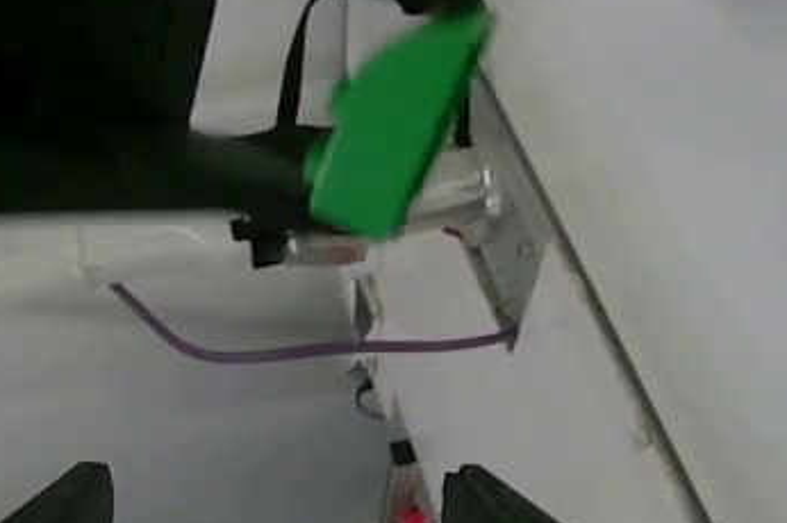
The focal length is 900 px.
Next: overall length of the green lego.
=> 49 millimetres
Depth to the green lego, please.
=> 189 millimetres
Is the breadth of the green lego smaller than 10 millimetres? Yes or no?
=> no
